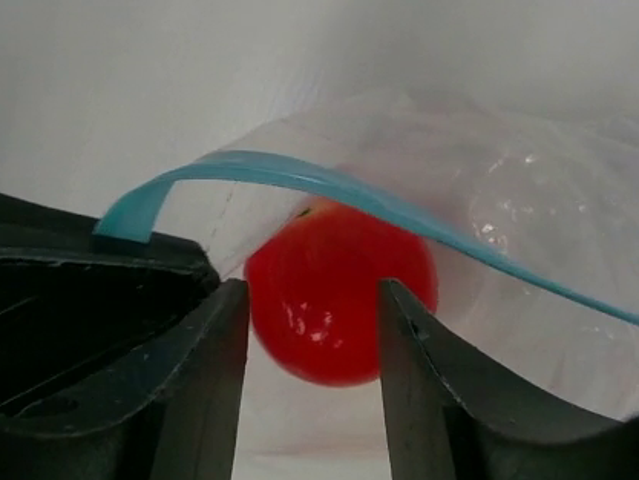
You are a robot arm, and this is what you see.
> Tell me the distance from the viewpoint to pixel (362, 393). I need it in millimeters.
314mm
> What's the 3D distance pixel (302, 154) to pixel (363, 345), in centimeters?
14.6cm
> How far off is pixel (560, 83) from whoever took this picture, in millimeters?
270mm
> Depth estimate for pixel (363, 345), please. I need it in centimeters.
20.3cm
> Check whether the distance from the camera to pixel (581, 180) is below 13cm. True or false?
false
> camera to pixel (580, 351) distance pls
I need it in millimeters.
271mm
